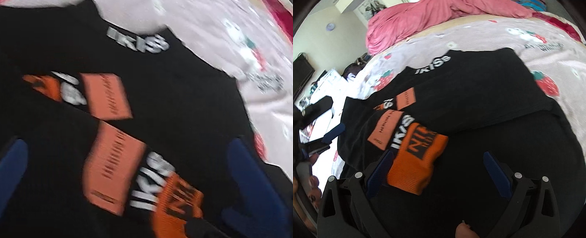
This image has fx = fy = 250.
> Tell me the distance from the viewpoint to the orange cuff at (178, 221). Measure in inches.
8.5 inches.
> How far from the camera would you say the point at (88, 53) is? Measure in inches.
9.8 inches.
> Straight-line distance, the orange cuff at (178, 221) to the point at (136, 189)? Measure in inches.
2.1 inches.
